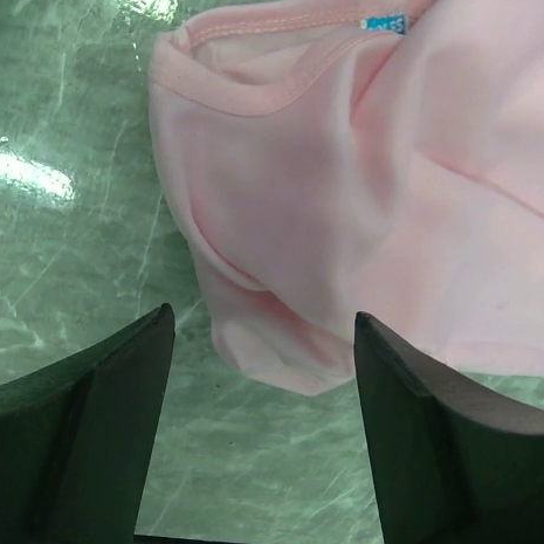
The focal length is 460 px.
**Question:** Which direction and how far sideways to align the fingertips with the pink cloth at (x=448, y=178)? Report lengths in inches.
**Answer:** right: 3

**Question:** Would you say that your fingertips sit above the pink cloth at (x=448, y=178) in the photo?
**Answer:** no

